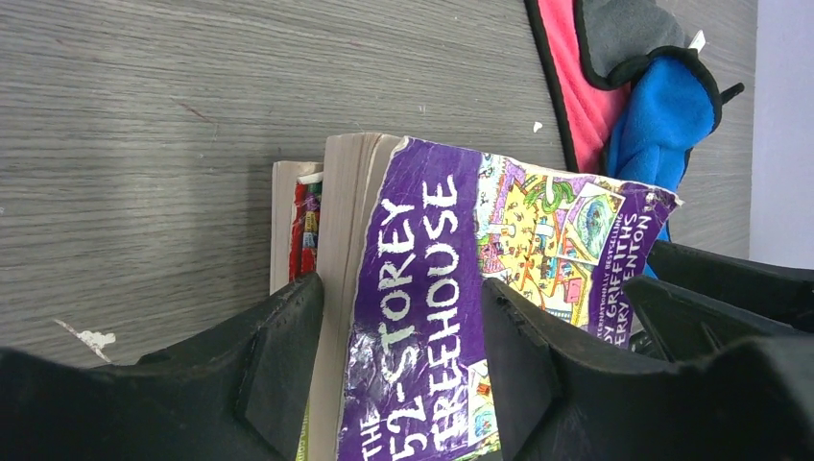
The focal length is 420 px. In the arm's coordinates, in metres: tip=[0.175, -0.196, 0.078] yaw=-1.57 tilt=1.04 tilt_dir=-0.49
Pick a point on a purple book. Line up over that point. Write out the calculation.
Purple book: pixel (482, 215)
Going straight down, the gripper lands at: (399, 282)
Gap right in the picture ≈ 0.033 m
Gap up in the picture ≈ 0.024 m
Picture right, in the arm's axes = (cos(yaw), sin(yaw)) = (cos(-1.57), sin(-1.57)) = (0.001, -1.000)
Picture up, in the arm's axes = (-sin(yaw), cos(yaw)) = (1.000, 0.001)
Move = gap right * picture right + gap up * picture up = 0.033 * (0.001, -1.000) + 0.024 * (1.000, 0.001) = (0.024, -0.033) m
Goal = tip + move = (0.175, -0.196) + (0.024, -0.033) = (0.199, -0.229) m
Distance to move = sqrt(0.024^2 + (-0.033)^2) = 0.041 m
Lined up before moving (within 0.02 m)? 0.041 >= 0.02, so no
